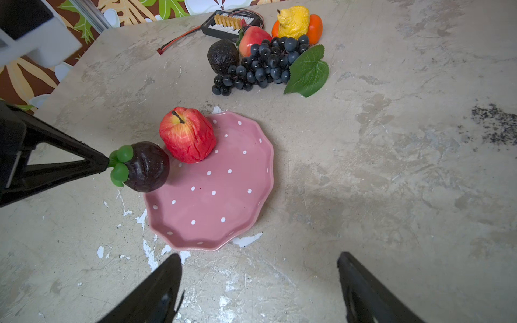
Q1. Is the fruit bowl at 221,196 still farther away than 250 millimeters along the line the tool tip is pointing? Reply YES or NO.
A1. NO

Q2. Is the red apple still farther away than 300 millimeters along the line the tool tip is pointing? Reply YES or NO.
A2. NO

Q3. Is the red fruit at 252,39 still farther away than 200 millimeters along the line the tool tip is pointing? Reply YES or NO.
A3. YES

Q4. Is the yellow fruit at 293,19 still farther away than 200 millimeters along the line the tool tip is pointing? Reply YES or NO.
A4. YES

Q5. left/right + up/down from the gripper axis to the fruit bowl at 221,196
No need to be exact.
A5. Left: 52 millimeters, down: 65 millimeters

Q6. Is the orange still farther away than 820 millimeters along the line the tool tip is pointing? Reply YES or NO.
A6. NO

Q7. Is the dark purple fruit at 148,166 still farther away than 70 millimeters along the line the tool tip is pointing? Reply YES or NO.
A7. YES

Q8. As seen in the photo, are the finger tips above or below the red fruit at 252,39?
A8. Below

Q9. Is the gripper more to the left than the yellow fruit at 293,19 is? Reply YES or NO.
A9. YES

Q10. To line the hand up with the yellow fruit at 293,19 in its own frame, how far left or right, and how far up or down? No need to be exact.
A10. Right: 56 millimeters, up: 147 millimeters

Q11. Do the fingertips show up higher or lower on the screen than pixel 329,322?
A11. Higher

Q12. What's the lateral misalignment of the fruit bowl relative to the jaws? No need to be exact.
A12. Left: 52 millimeters

